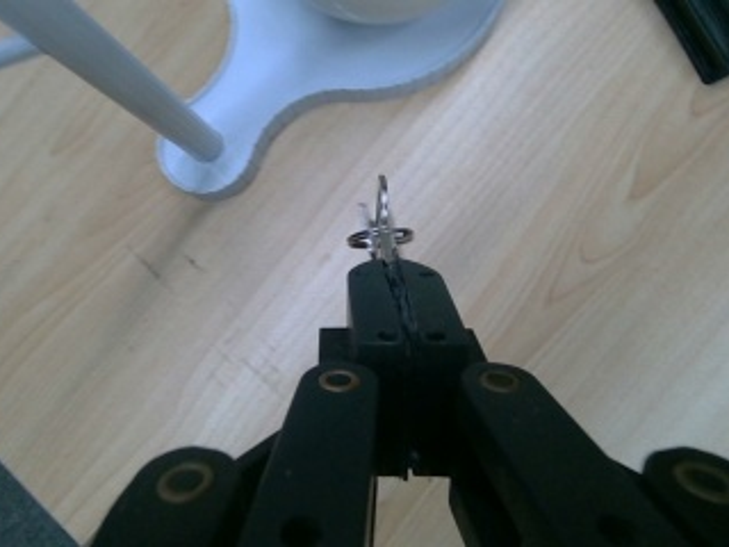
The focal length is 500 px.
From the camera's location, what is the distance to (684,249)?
26.7 centimetres

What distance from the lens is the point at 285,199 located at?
0.285m

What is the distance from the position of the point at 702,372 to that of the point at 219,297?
0.854ft

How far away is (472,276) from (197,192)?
16.1 cm

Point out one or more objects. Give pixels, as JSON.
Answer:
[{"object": "small metal key ring", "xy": [381, 229]}]

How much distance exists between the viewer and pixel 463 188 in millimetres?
278

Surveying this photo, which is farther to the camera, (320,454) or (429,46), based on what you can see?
(429,46)

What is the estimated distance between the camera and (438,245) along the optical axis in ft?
0.908

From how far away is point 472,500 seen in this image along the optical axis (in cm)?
7.2

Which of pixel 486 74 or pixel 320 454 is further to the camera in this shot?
pixel 486 74

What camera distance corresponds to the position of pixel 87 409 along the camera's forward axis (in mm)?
282

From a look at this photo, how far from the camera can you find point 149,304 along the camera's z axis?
28.5 centimetres

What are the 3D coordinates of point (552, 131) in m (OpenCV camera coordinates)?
(0.103, -0.079, 0.278)

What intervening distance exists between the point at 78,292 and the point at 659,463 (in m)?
0.309

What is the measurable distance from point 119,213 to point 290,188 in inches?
4.18

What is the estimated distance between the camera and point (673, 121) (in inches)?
10.77

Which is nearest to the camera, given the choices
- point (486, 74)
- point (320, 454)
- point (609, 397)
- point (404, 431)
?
point (320, 454)

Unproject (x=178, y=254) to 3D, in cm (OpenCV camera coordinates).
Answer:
(-11.0, -1.1, 28.7)
